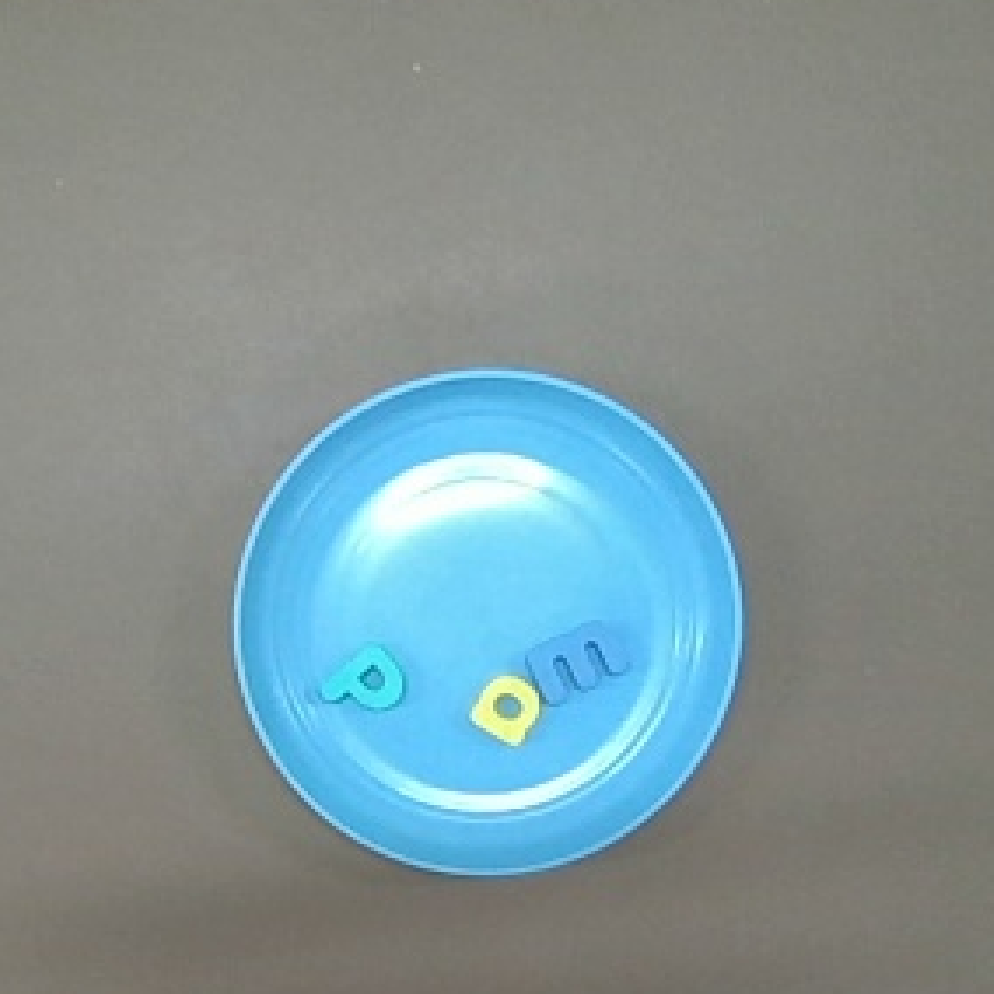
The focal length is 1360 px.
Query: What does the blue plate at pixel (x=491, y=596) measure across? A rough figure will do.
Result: ~20 centimetres
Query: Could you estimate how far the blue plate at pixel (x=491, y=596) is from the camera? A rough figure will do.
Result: ~54 centimetres
